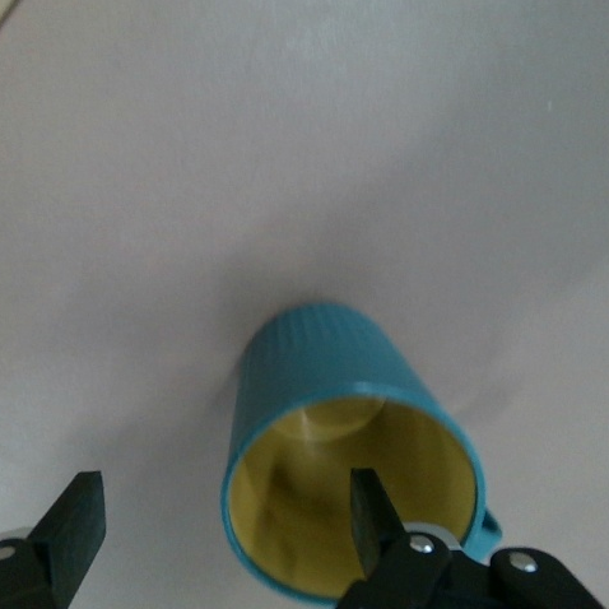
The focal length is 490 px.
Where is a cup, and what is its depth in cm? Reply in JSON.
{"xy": [356, 418], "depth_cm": 23.3}
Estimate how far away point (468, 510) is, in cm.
16.6
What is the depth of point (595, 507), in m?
0.257
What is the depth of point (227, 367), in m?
0.232
